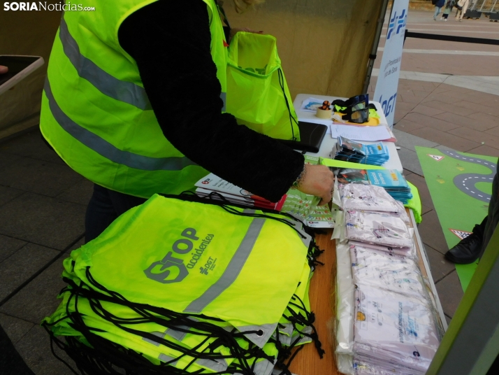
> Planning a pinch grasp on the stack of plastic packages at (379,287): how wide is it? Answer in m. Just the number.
0.2
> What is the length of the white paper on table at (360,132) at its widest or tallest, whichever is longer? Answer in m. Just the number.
0.3
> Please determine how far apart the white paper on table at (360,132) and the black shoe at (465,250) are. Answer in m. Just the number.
1.0
